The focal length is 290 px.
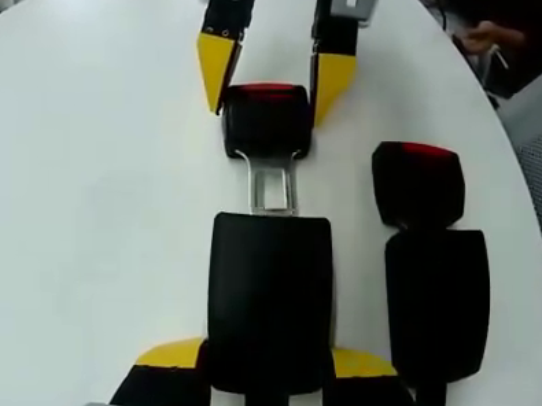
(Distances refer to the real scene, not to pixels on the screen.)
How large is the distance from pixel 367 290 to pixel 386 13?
1.020ft

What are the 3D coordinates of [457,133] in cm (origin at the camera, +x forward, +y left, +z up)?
(18.9, -14.6, 5.4)

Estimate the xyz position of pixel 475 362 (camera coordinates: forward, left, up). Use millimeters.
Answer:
(100, -101, -78)

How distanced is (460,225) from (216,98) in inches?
6.74

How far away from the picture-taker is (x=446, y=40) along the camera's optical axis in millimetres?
257

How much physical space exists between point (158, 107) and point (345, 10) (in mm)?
137

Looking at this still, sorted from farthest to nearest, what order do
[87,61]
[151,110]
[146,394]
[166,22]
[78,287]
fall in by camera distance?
[166,22]
[87,61]
[151,110]
[78,287]
[146,394]

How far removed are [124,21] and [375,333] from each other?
36.4 centimetres

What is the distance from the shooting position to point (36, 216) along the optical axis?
146 millimetres

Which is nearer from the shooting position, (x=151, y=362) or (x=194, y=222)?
(x=151, y=362)

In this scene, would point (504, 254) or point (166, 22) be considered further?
point (166, 22)

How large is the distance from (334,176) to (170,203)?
94mm

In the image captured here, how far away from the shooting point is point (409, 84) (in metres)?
0.208

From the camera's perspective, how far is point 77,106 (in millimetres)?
187

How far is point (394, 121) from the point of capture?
18.8cm

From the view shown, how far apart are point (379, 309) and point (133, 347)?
12.5 cm

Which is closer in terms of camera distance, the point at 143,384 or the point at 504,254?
the point at 143,384

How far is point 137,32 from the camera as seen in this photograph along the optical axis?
233 mm

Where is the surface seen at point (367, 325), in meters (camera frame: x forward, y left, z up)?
(0.129, -0.048, -0.061)

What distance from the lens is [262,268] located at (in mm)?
108

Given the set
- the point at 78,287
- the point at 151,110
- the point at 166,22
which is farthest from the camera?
the point at 166,22

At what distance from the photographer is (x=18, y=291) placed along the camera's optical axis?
123 mm

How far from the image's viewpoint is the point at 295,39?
226 mm
